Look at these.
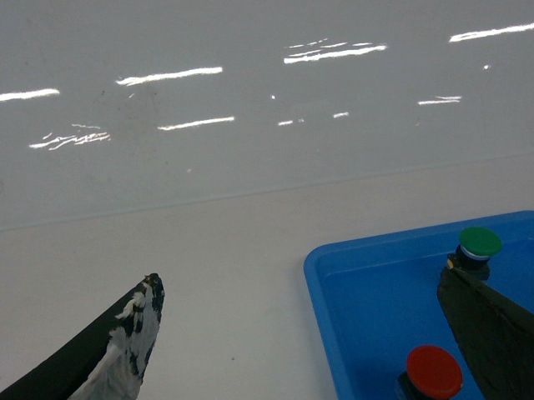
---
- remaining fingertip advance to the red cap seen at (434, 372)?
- About 7.0 cm, forward only.
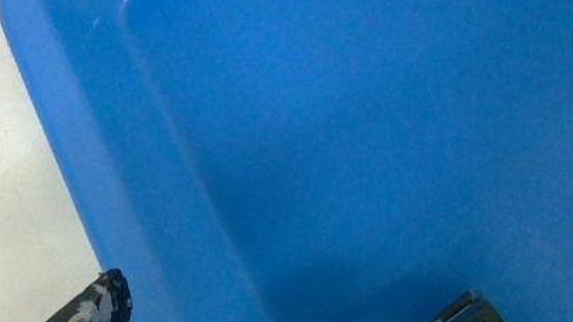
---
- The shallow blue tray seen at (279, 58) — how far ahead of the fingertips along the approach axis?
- That'd be 8.4 cm.
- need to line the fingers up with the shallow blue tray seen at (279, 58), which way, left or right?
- Left!
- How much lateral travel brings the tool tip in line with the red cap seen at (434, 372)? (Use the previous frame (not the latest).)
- 10.5 cm to the right.
